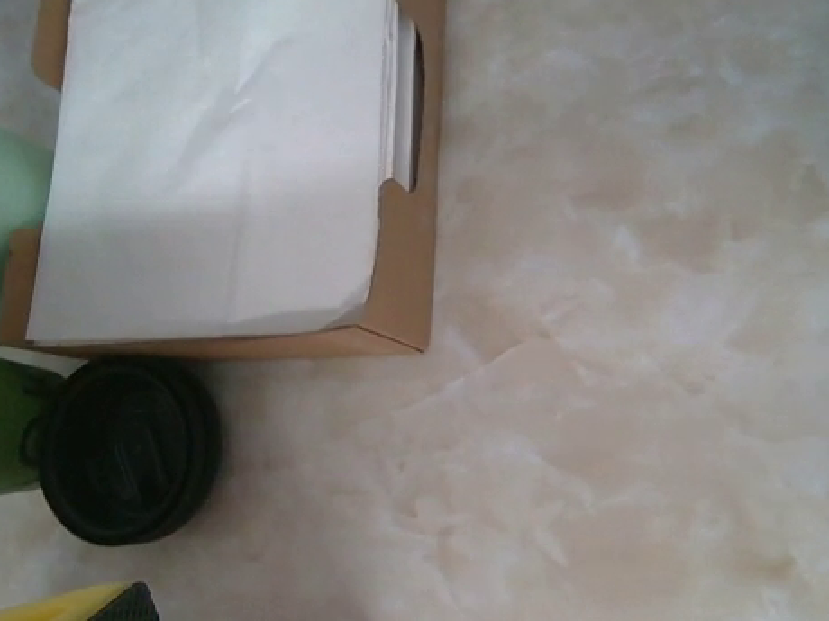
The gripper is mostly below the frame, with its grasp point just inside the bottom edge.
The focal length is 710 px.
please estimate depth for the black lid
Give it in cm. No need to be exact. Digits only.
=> 35
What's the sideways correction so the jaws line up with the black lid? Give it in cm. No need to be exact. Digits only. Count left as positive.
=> 18
